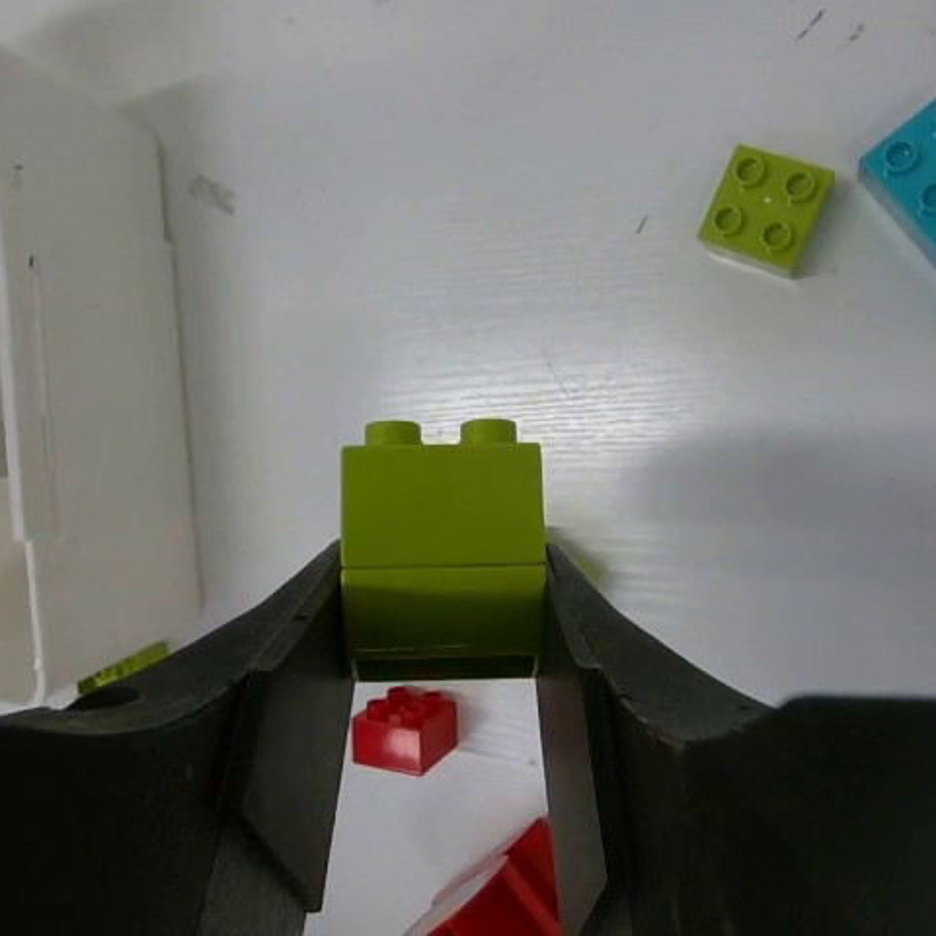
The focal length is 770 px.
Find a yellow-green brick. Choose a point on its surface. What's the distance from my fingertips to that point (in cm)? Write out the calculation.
Where the fingertips would meet: pixel (447, 561), depth ≈ 14.9 cm
Yellow-green brick: pixel (769, 199), depth ≈ 23.8 cm
Forward = object depth - fingertip depth = 23.8 - 14.9 = 8.9 cm
Right of the fingertips ≈ 9.7 cm
Down from the fingertips ≈ -10.1 cm
Distance = √(forward² + right² + down²) = √(8.9² + 9.7² + (-10.1)²) = 16.6 cm
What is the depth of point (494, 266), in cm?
29.9
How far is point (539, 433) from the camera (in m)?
0.295
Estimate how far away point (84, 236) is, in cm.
31.7
